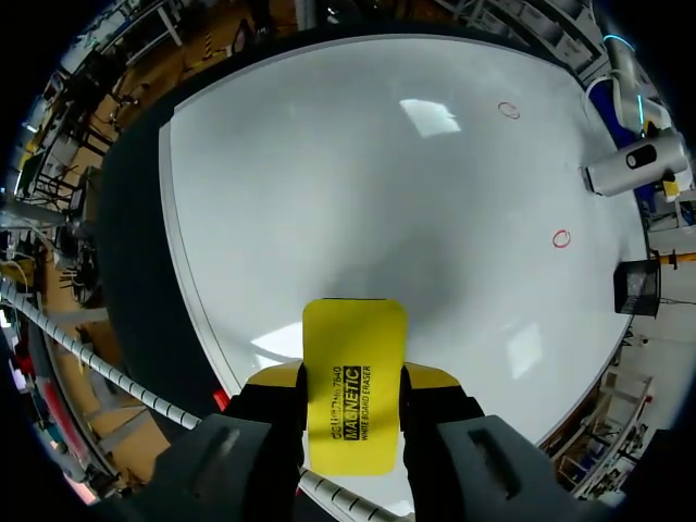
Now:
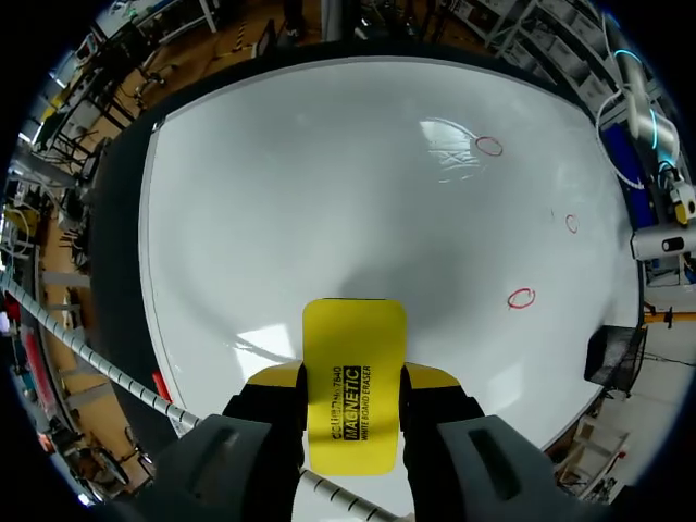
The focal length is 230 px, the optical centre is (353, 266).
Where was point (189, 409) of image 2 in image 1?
hidden
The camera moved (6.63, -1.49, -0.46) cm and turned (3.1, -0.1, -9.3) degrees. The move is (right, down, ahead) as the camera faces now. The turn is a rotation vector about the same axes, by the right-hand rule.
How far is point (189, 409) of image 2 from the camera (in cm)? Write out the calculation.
Same point in image 1: hidden, so can't triangulate
Estimated depth: about 14.8 cm
